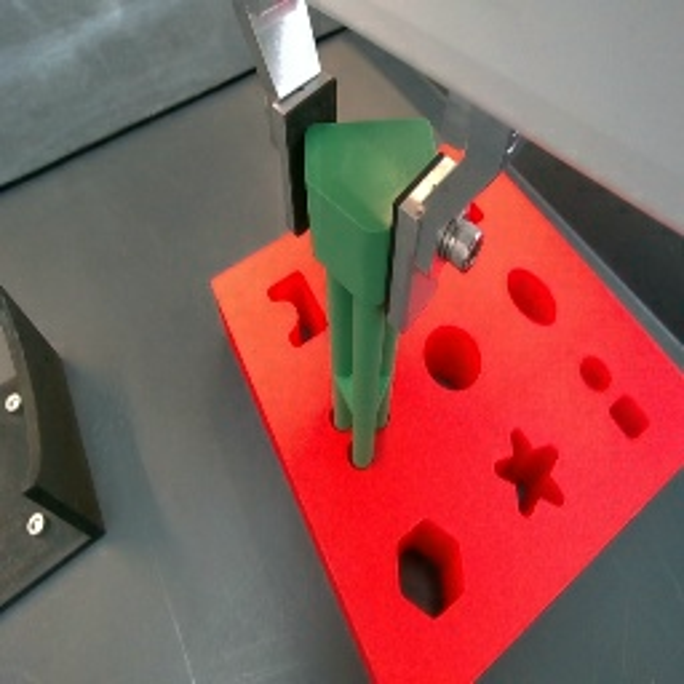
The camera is 27 centimetres above the table.
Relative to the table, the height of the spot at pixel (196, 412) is 0 centimetres.
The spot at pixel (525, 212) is 5 centimetres above the table.
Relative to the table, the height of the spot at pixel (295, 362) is 5 centimetres.
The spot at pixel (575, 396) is 5 centimetres above the table.
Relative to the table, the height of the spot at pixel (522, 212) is 5 centimetres.
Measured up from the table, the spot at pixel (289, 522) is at 0 centimetres.
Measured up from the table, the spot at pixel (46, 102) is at 3 centimetres.
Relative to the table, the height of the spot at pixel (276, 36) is 20 centimetres.
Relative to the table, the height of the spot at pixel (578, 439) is 5 centimetres.
